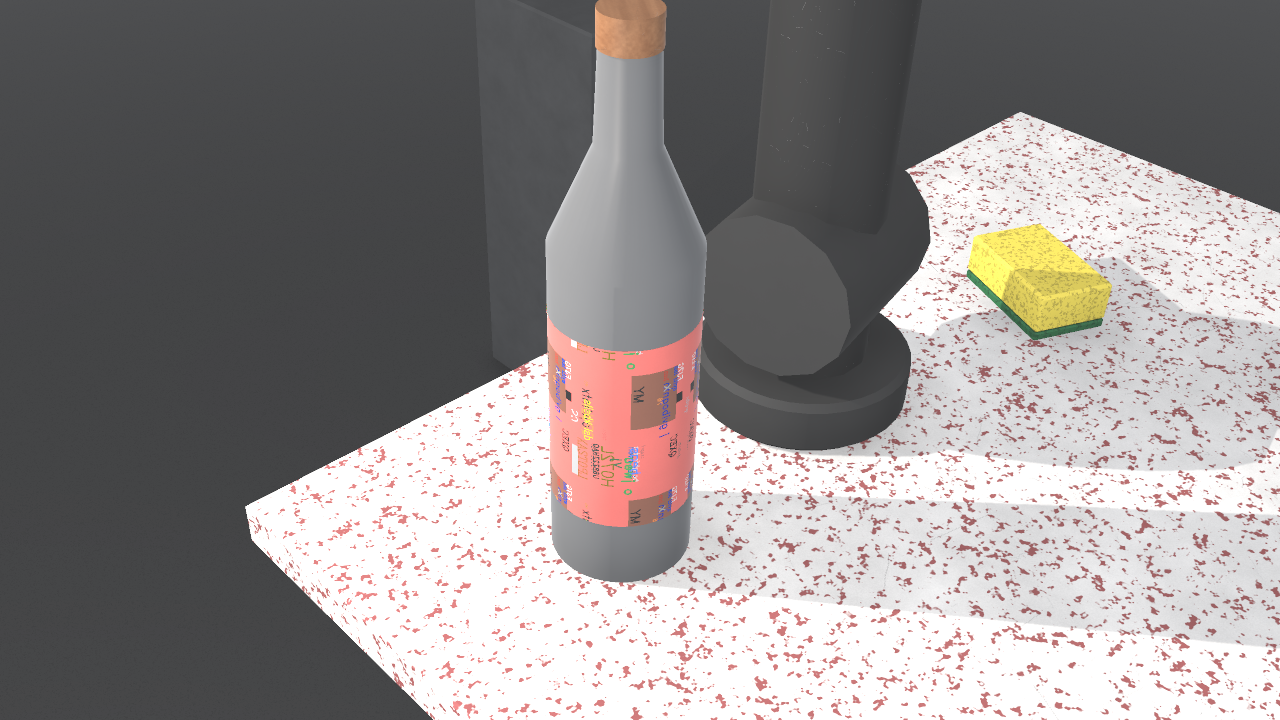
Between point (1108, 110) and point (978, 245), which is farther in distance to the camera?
point (1108, 110)

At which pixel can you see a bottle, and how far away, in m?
(624, 322), 0.615 m

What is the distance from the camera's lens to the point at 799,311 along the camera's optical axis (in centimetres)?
75.3

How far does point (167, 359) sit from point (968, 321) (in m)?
1.821

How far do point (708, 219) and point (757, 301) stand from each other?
209.3cm

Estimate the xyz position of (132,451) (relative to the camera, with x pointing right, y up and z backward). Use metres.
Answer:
(-0.824, -0.149, -2.193)

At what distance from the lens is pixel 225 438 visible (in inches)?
87.58

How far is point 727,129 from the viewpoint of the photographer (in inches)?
125.34

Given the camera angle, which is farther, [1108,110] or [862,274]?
[1108,110]

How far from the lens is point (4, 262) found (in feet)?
8.672

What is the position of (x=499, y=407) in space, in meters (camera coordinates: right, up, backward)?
(-0.086, -0.029, -0.831)

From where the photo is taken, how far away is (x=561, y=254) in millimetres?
614

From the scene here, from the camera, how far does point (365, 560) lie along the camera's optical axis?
2.368 ft

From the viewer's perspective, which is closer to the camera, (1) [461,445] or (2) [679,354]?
(2) [679,354]

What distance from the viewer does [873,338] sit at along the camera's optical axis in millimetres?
839

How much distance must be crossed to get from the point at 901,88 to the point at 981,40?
10.264ft

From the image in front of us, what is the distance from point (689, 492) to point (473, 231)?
6.987ft

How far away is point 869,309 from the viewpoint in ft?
2.489
